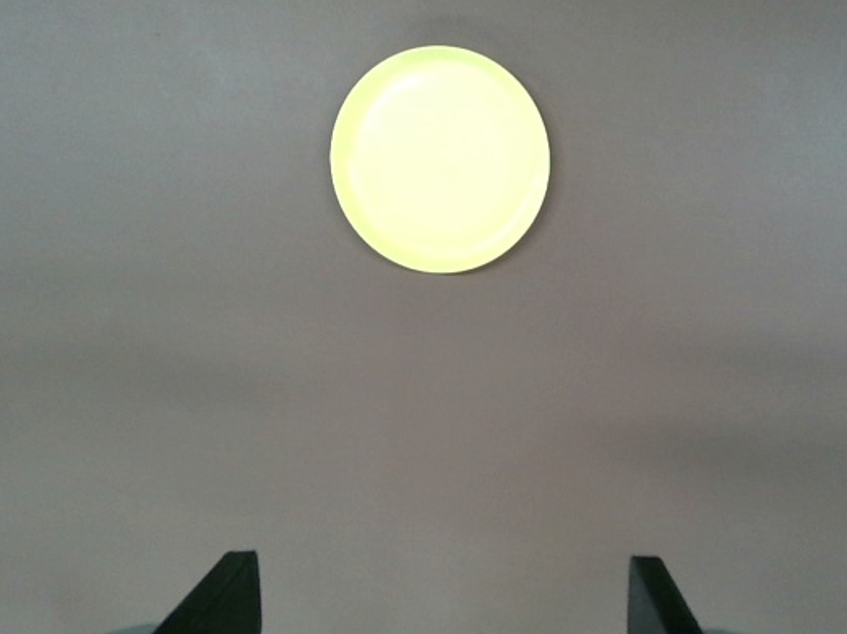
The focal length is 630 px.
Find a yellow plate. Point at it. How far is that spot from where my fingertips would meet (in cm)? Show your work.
Where the fingertips would meet: pixel (451, 571), depth ≈ 16.4 cm
Yellow plate: pixel (440, 149), depth ≈ 53.9 cm
Ahead = object depth − fingertip depth = 53.9 − 16.4 = 37.5 cm
Right of the fingertips ≈ -3.4 cm
Down from the fingertips ≈ -22.6 cm
Distance = √(ahead² + right² + down²) = √(37.5² + (-3.4)² + (-22.6)²) = 43.9 cm
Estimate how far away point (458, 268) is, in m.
0.556
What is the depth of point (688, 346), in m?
0.577
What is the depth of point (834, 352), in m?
0.572
